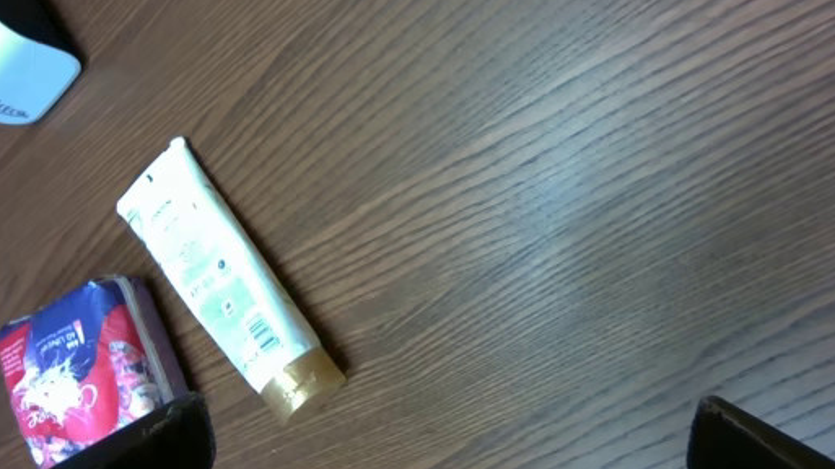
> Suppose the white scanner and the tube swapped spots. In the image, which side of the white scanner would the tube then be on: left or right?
Left
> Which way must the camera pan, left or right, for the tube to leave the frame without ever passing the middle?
Right
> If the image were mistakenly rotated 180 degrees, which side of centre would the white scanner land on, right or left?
Right
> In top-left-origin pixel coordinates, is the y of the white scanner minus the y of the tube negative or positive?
Negative
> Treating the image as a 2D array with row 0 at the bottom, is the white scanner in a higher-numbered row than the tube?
Yes
